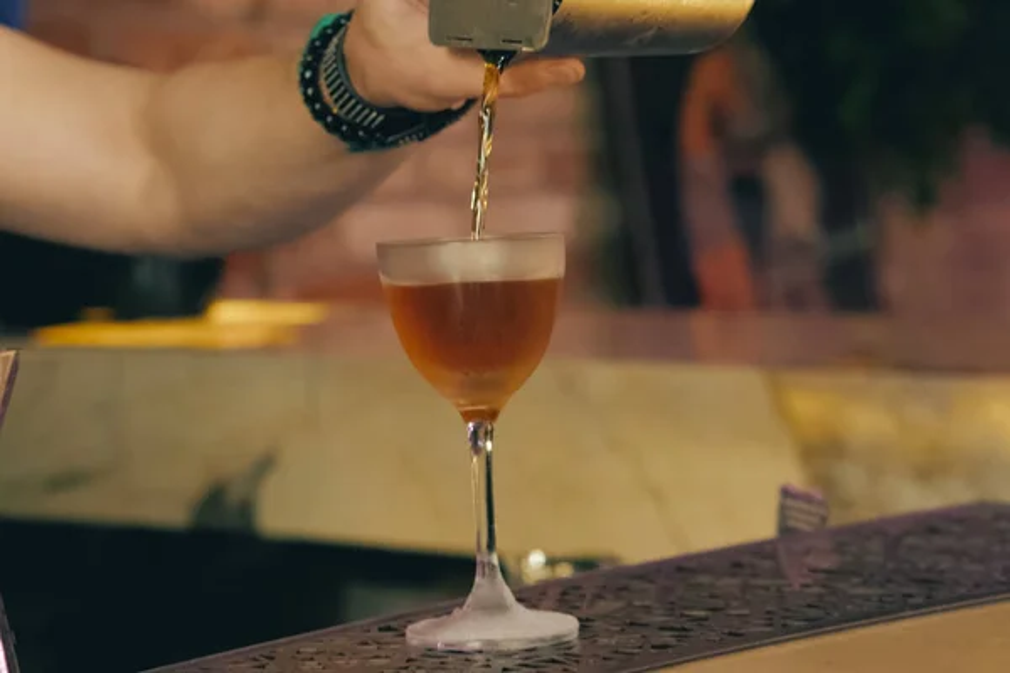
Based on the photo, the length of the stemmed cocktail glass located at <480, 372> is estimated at 6 inches.
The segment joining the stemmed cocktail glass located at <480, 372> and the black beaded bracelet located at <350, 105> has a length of 10 inches.
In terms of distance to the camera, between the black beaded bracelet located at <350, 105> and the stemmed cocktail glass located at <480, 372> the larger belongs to the black beaded bracelet.
